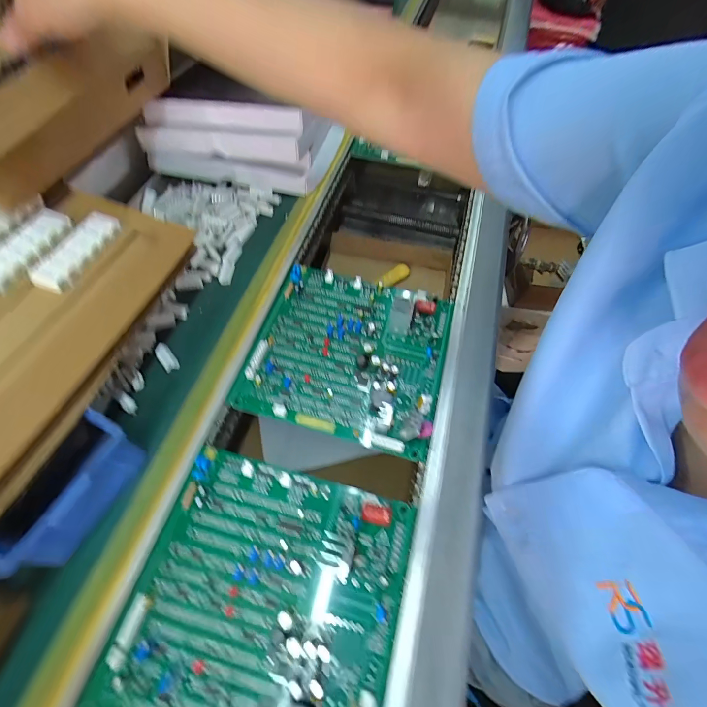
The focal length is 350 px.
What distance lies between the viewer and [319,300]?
1.262 ft

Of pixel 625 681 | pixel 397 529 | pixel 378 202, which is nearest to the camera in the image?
pixel 625 681

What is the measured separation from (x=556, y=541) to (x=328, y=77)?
1.076 feet

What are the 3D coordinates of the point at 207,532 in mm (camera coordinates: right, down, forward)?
(-113, 139, 271)

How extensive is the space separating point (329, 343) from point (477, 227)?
0.229 meters

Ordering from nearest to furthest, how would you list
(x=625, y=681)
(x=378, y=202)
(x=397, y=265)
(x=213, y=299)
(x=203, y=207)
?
(x=625, y=681)
(x=213, y=299)
(x=203, y=207)
(x=397, y=265)
(x=378, y=202)

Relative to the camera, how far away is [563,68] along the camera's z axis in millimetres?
199

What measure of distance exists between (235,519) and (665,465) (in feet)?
0.914

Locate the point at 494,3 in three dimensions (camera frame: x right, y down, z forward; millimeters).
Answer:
(529, -1319, 1318)

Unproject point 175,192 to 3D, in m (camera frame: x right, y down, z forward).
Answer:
(-0.224, -0.203, 0.440)

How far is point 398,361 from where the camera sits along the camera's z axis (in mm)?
349

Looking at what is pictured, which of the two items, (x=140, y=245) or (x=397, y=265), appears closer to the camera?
(x=140, y=245)

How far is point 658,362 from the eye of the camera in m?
0.161

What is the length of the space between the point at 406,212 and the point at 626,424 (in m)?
0.550

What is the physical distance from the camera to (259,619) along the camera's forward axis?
247 millimetres

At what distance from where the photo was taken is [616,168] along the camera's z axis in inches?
7.64

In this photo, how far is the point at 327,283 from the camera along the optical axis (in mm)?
397

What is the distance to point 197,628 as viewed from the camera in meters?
0.243

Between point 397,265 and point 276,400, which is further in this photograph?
point 397,265

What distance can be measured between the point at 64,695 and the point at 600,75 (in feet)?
1.631

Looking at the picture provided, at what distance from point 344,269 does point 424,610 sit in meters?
0.460

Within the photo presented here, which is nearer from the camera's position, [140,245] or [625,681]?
[625,681]

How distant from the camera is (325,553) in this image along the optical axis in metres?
0.267
